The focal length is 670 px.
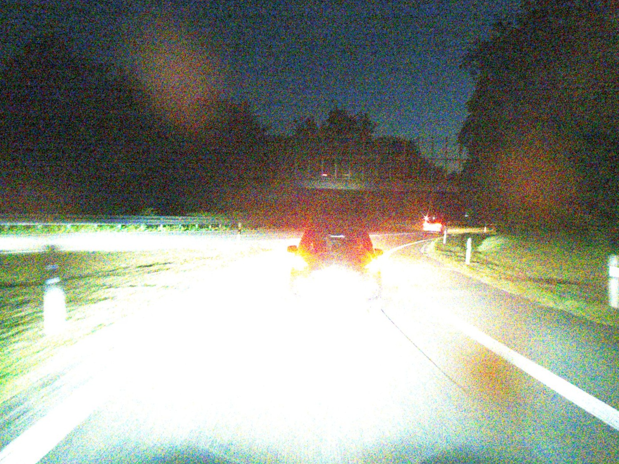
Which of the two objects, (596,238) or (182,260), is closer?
(182,260)

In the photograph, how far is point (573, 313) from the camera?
13.5 metres

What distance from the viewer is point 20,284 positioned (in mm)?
15585

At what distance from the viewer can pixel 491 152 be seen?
38408 mm

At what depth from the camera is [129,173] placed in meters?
62.1

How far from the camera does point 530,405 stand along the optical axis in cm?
593

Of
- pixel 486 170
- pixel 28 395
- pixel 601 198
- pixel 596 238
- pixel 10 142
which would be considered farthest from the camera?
pixel 10 142

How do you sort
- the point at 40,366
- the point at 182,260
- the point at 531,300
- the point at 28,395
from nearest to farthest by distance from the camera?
the point at 28,395
the point at 40,366
the point at 531,300
the point at 182,260

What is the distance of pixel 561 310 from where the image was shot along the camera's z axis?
13910mm

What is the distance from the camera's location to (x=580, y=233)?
28.7 m

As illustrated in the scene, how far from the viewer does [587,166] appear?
23.4 meters

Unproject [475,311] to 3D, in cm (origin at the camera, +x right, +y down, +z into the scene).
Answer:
(326, 148, 1304)

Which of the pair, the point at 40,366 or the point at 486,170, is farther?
the point at 486,170

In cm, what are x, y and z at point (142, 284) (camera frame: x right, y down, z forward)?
(-365, 109, 1462)

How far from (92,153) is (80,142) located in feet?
4.46

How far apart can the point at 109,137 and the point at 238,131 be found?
1674cm

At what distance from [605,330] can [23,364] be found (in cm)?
901

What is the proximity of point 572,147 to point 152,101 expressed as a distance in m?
51.7

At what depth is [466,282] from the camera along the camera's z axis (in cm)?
1989

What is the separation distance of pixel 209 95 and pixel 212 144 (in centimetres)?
665

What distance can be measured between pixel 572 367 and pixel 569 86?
1799cm

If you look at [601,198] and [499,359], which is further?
[601,198]

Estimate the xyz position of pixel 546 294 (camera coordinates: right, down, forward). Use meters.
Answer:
(5.58, 1.39, 15.61)
